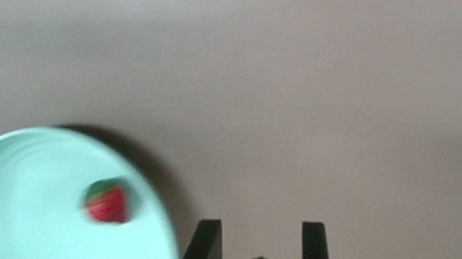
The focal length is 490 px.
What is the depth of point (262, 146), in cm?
35.2
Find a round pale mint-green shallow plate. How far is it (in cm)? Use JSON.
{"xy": [23, 240], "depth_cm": 40.3}
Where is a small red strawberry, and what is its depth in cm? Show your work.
Position in the image: (103, 200)
Opposite edges: (83, 203), (126, 200)
Span in the image = √((126 − 83)² + (203 − 200)²) = 43 px
Actual span ≈ 3.1 cm
Depth = focal length × actual span / span in the image = 490 × 3.1 / 43 = 35.3 cm
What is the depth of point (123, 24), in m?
0.359
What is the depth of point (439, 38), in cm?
31.7
